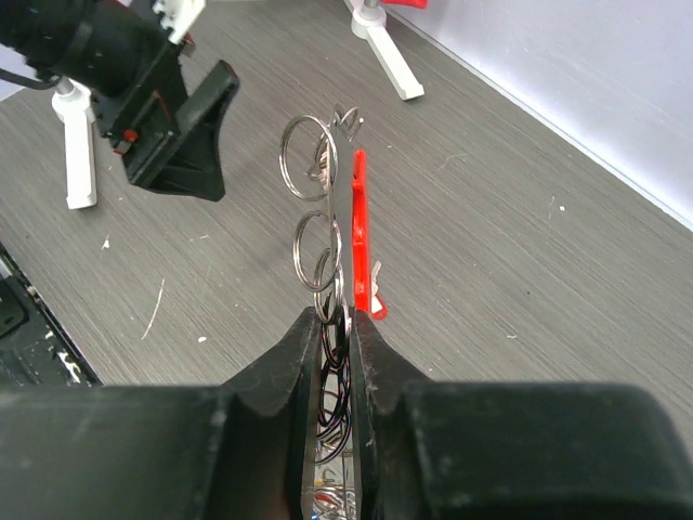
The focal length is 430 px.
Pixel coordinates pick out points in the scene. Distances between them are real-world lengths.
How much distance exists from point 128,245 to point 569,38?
65.4 centimetres

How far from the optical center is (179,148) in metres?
0.293

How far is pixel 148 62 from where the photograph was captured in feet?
0.863

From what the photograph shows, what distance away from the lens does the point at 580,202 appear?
60.3 cm

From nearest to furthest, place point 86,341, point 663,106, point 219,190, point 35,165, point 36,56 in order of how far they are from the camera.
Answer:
point 36,56 < point 219,190 < point 86,341 < point 663,106 < point 35,165

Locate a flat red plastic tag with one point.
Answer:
(360,232)

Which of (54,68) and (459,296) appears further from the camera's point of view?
(459,296)

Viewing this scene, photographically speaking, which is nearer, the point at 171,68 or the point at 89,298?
the point at 171,68

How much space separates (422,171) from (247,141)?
261mm

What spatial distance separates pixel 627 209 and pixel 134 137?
2.075 ft

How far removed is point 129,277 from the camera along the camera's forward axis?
1.771 ft

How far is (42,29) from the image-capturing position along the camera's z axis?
0.227m

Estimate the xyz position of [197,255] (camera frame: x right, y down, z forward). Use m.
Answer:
(-0.187, -0.013, 0.555)

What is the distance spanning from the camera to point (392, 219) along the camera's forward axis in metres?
0.583

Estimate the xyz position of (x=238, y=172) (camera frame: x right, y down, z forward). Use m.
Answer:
(-0.145, -0.131, 0.605)

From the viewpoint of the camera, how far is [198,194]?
0.336m

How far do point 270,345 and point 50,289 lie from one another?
28.9cm

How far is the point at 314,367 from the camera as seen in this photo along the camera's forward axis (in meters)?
0.100
